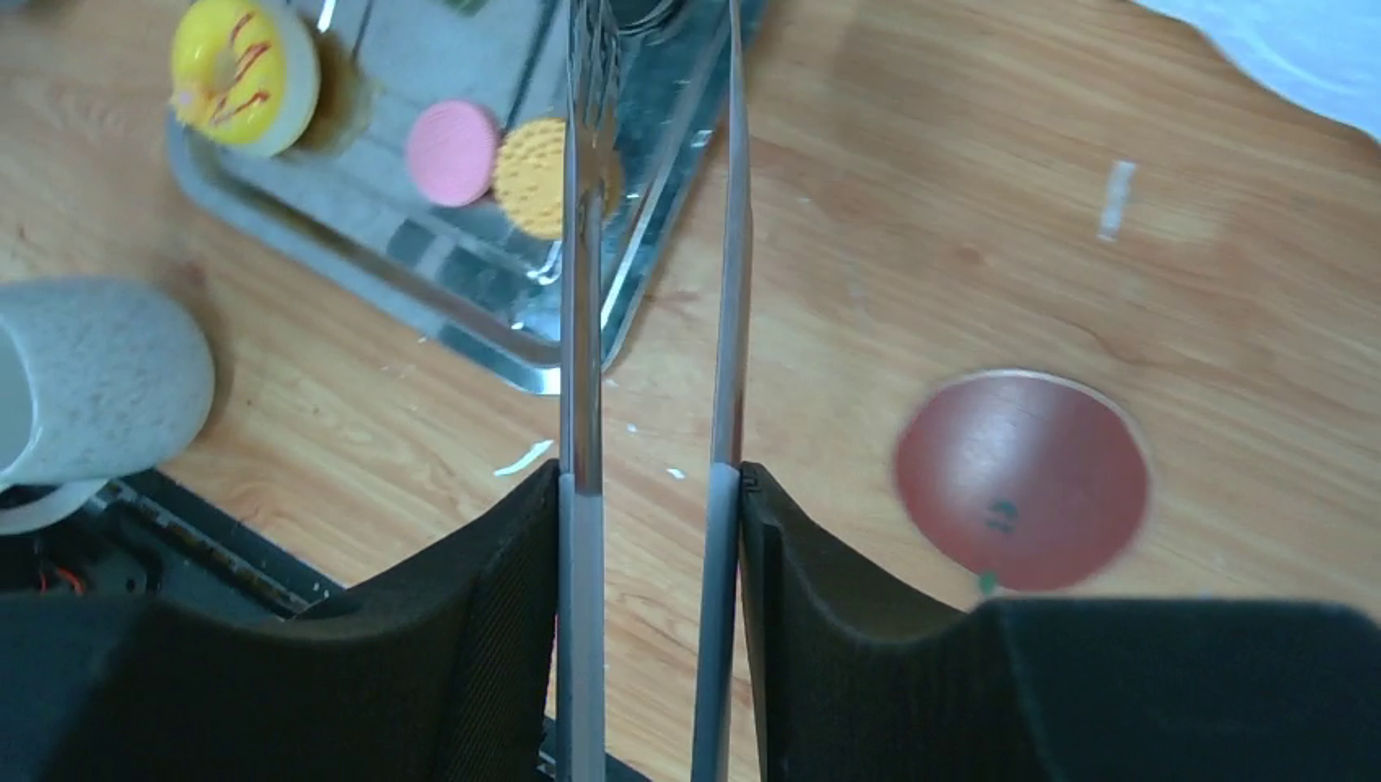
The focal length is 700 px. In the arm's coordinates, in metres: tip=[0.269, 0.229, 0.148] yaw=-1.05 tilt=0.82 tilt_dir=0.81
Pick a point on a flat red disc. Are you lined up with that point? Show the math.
Flat red disc: pixel (1021, 483)
Spot straight below the gripper: (771, 406)
Error right in the image ≈ 0.093 m
Error up in the image ≈ -0.025 m
Image right, in the arm's axes = (cos(yaw), sin(yaw)) = (cos(-1.05), sin(-1.05)) = (0.498, -0.867)
Image up, in the arm's axes = (-sin(yaw), cos(yaw)) = (0.867, 0.498)
Move = error right × image right + error up × image up = 0.093 × (0.498, -0.867) + (-0.025) × (0.867, 0.498) = (0.025, -0.093) m
New position = tip + move = (0.269, 0.229) + (0.025, -0.093) = (0.294, 0.136) m
Length of the move = √(0.025² + (-0.093)²) = 0.096 m
Lined up (within 0.02 m)? 0.096 ≥ 0.02, so no
